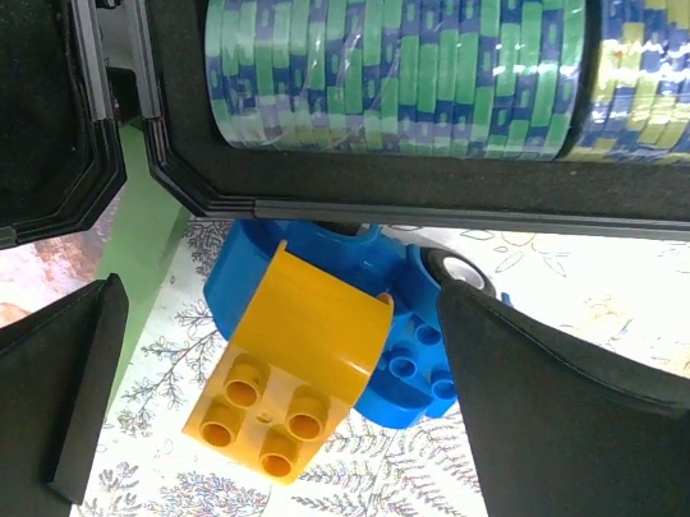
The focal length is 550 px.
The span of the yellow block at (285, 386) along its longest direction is five centimetres.
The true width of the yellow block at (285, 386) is three centimetres.
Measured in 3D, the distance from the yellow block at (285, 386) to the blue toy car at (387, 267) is six centimetres.
